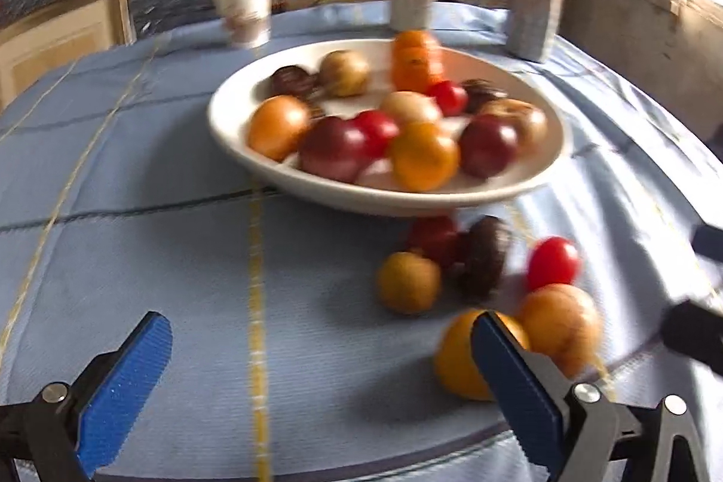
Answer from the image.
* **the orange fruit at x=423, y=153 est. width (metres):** 0.037
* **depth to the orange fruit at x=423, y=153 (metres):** 0.184
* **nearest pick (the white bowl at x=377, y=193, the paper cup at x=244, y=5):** white bowl
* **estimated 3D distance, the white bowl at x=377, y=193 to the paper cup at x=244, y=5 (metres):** 0.365
